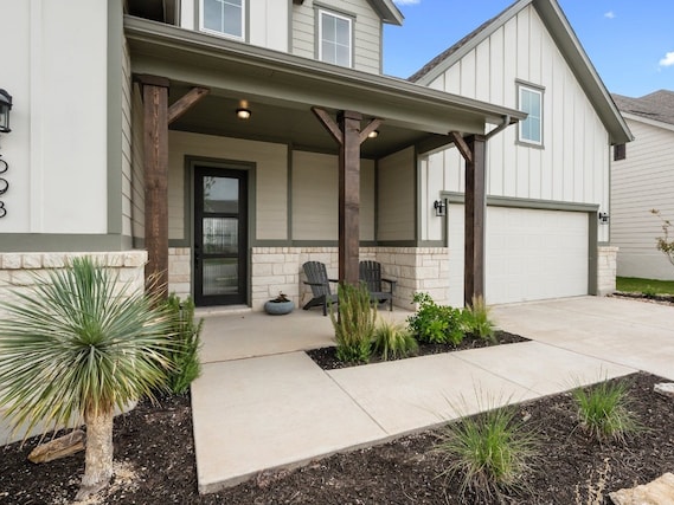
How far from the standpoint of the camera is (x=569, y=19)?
7.14 m

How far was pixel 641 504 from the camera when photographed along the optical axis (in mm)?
1563

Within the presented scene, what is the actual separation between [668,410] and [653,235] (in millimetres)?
10600

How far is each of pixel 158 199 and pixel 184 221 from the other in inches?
104

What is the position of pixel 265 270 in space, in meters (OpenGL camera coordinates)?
(-1.23, -0.31, -6.08)

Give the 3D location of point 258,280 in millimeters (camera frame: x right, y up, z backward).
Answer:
(-1338, -490, -6018)

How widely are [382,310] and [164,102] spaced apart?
4.54 meters

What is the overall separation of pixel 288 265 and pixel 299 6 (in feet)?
14.4

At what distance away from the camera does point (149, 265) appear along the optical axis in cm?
309

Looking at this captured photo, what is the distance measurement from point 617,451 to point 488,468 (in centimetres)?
92

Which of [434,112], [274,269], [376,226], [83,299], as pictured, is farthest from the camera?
[376,226]

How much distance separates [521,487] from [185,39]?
4037 millimetres

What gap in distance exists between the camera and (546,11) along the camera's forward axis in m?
7.08

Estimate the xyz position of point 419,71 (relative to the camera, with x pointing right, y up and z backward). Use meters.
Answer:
(1.62, 3.54, -6.88)

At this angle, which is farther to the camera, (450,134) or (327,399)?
(450,134)

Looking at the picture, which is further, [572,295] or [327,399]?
[572,295]

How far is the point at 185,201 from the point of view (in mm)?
5633

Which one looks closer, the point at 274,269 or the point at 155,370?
the point at 155,370

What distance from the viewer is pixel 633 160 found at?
11.0 meters

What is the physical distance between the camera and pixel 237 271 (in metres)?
6.11

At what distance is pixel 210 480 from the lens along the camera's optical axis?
1717 mm

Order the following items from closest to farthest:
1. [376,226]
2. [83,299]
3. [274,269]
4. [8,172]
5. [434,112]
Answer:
[83,299], [8,172], [434,112], [274,269], [376,226]

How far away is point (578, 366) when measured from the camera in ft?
11.2
